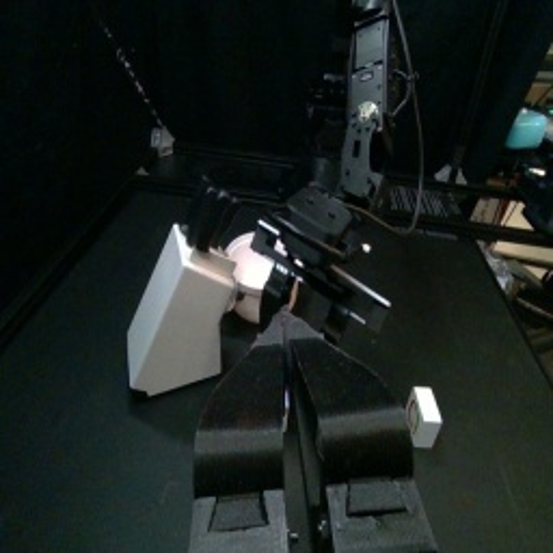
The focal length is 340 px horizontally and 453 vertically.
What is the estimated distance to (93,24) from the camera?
2.141ft

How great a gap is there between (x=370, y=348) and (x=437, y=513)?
0.607ft

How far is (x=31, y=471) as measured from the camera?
35.3cm

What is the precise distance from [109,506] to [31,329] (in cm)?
26.0

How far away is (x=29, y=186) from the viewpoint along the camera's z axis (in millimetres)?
539

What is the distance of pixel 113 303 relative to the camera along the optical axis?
1.722 feet

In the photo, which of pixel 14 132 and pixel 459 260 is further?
pixel 459 260

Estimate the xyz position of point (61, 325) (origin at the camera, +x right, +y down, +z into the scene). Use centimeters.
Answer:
(-31.5, 5.0, 48.9)

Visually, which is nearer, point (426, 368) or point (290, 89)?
point (426, 368)

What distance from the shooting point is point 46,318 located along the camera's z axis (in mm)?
494

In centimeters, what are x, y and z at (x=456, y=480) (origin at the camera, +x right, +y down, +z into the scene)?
(20.3, 17.1, 37.9)

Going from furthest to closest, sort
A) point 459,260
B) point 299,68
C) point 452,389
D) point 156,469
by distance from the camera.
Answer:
point 299,68
point 459,260
point 452,389
point 156,469

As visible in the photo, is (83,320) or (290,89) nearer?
(83,320)

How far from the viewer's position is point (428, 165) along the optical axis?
95.4 cm

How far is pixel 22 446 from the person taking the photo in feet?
1.214

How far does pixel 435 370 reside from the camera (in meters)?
0.482

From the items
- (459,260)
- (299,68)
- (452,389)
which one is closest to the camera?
(452,389)

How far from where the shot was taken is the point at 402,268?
2.081 feet

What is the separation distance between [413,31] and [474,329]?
22.84 inches

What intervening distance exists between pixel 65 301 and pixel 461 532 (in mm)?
572

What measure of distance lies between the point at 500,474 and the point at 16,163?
0.735m

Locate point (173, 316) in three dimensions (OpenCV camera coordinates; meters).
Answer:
(-0.120, 0.032, 0.391)

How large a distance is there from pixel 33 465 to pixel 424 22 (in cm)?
97.4
